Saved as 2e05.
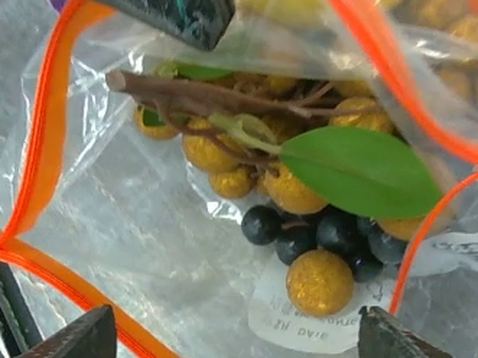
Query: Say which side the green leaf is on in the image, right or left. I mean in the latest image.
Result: right
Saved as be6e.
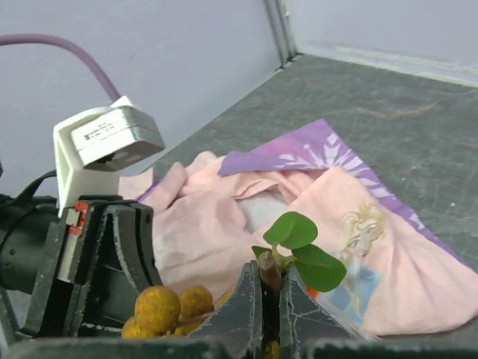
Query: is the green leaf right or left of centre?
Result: right
